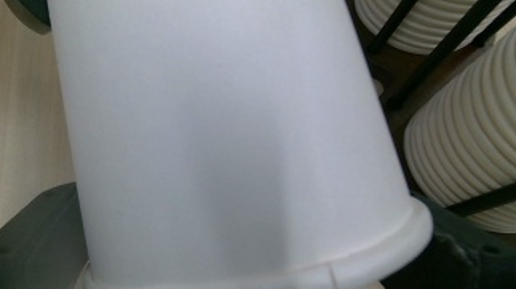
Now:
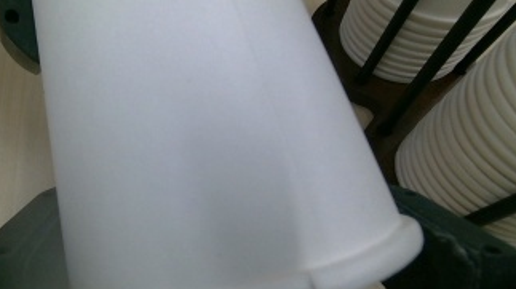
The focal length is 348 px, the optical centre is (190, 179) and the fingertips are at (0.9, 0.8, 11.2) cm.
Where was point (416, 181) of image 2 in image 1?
[425, 159]
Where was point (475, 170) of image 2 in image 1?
[493, 150]
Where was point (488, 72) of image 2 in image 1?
[507, 51]
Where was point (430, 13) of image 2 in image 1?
out of view
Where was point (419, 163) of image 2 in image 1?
[431, 141]
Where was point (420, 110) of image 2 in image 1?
[435, 84]
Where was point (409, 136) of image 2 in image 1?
[422, 111]
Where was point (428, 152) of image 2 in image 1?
[442, 130]
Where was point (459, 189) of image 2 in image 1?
[472, 169]
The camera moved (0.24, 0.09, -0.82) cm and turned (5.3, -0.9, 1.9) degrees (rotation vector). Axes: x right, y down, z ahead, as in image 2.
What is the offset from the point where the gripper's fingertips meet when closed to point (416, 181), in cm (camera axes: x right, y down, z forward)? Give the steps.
Match in image 1: (425, 159)
Lens distortion: small
With the camera's turn undone = (425, 159) rotated by (-5.3, 0.9, -1.9) degrees = (432, 183)
Parallax in x = 432 - 416 = 16 px
Pixels from centre = 432 - 190 = 242 px
Depth = (focal length * move right - pixels from centre * move ahead) / parallax = (348 * 0.24 - 242 * (-0.82)) / 16 = (83.52 - (-198.44)) / 16 = 281.96 / 16 = 17.6 cm
Right of the camera = (x - centre x) * depth / focal length = (416 - 190) * 17.6 / 348 = 11.4 cm
Down from the camera = (y - centre y) * depth / focal length = (181 - 179) * 17.6 / 348 = 0.1 cm
From the fingertips = (right, down, depth) - fingertips = (11.4, 0.1, 17.6) - (0.9, 0.8, 11.2) = (10.5, -0.7, 6.4) cm
If I closed now, would that point be between the fingertips? no
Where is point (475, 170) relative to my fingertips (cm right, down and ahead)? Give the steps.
Match in image 1: (493, 150)
Lens distortion: small
With the camera's turn undone = (493, 150) rotated by (-5.3, 0.9, -1.9) degrees = (501, 172)
Parallax in x = 501 - 475 = 26 px
Pixels from centre = 501 - 190 = 311 px
Depth = (focal length * move right - pixels from centre * move ahead) / parallax = (348 * 0.24 - 311 * (-0.82)) / 26 = (83.52 - (-255.02)) / 26 = 338.54 / 26 = 13.0 cm
Right of the camera ~ 10.8 cm
Down from the camera ~ -0.4 cm
From the fingertips = (right, down, depth) - fingertips = (10.8, -0.4, 13.0) - (0.9, 0.8, 11.2) = (9.9, -1.2, 1.8) cm
If I closed now, would that point be between the fingertips? no
